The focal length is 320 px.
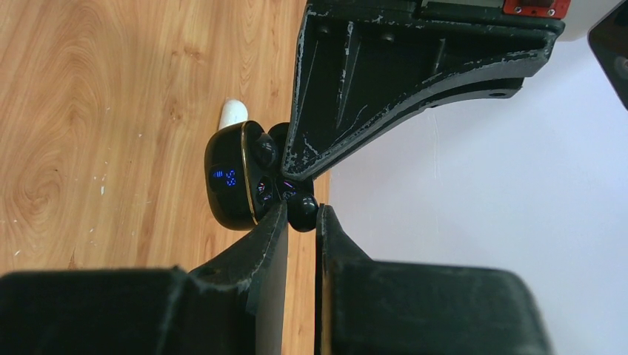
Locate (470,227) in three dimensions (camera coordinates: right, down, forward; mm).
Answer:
(297, 96, 587)

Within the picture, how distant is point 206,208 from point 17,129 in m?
0.21

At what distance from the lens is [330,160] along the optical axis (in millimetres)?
164

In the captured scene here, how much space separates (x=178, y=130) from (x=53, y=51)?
13.9 centimetres

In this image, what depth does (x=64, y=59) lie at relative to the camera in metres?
0.28

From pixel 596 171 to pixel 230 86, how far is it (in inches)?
23.98

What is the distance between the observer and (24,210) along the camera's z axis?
0.823 ft

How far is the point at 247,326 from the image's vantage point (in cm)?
6.0

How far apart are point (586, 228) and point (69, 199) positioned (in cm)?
70.3

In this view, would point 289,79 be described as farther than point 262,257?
Yes

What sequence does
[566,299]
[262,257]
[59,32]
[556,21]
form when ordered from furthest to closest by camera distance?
1. [566,299]
2. [59,32]
3. [556,21]
4. [262,257]

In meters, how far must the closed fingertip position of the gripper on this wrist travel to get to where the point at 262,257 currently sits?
0.06

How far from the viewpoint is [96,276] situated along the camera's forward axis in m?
0.03

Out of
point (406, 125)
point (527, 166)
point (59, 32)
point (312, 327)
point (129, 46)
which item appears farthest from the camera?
point (406, 125)

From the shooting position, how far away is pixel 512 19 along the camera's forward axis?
0.371 feet

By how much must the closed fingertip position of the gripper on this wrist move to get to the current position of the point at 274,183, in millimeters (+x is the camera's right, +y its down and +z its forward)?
(-12, -14, 9)

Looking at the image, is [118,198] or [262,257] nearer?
[262,257]

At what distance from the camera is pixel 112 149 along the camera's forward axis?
12.38 inches

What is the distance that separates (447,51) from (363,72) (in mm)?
36

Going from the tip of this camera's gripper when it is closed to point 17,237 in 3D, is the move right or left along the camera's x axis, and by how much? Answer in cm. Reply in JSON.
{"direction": "left", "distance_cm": 22.4}

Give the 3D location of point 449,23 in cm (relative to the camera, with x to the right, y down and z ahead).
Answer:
(5.3, -5.9, 12.1)

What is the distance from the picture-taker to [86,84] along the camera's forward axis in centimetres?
29.6

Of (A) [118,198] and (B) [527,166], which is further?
(B) [527,166]

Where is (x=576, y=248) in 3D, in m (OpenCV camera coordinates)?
(0.429, 0.118, 0.508)

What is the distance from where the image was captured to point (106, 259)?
303 millimetres

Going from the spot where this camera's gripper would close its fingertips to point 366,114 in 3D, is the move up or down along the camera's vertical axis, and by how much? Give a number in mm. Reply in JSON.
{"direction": "up", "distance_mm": 46}

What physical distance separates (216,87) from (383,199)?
410 mm
